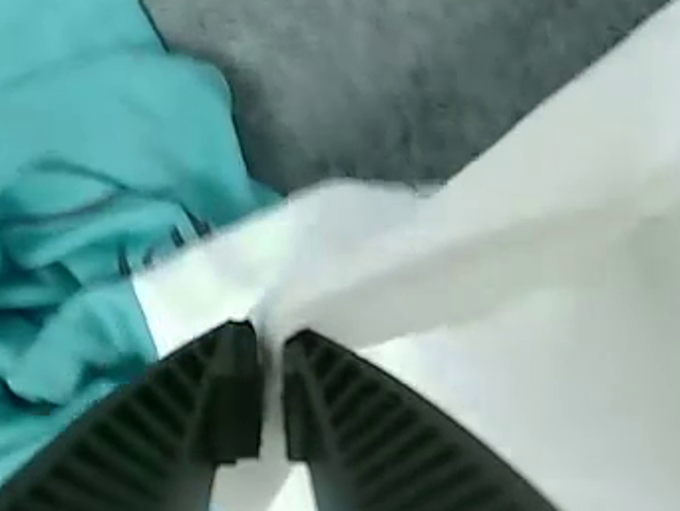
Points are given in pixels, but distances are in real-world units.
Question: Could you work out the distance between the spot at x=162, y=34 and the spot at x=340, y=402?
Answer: The distance is about 12.2 centimetres.

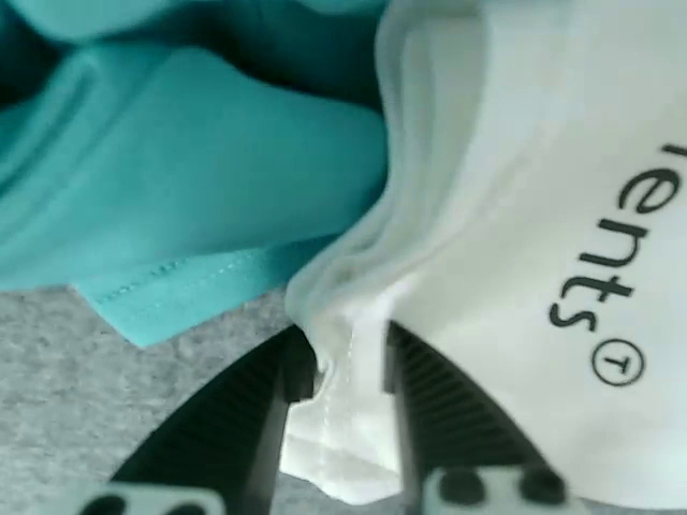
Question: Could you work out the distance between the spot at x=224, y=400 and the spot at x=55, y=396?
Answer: The distance is about 11.2 centimetres.

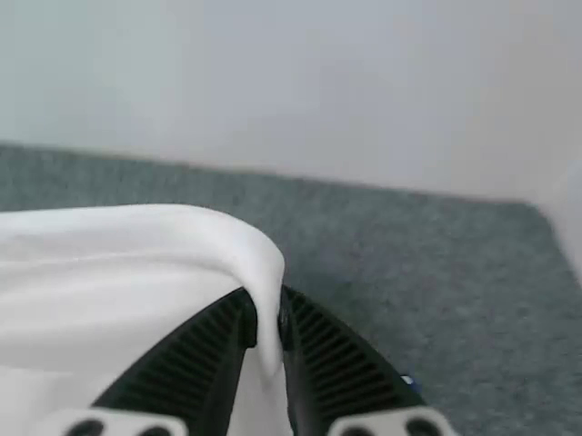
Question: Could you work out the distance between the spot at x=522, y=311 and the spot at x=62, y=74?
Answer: The distance is about 51.5 centimetres.

